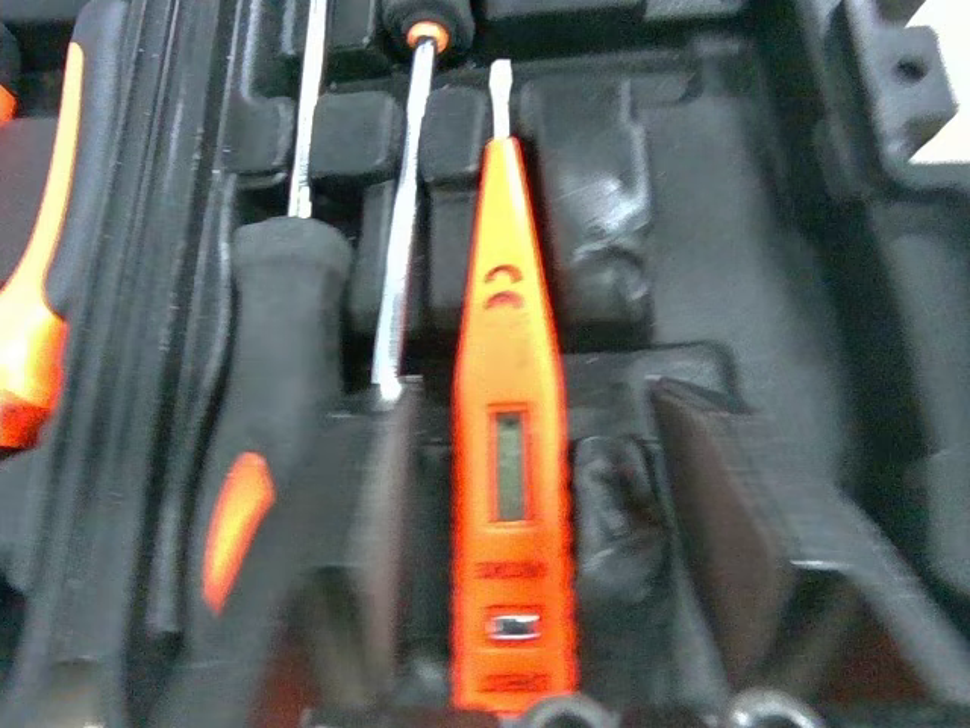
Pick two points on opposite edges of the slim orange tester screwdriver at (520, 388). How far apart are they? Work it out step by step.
Actual span ≈ 1.8 cm
Edges: (455, 388), (563, 388)
Span in the image = 563 - 455 = 108 px
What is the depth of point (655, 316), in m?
0.116
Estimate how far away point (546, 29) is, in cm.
12.7
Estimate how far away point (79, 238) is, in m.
0.107
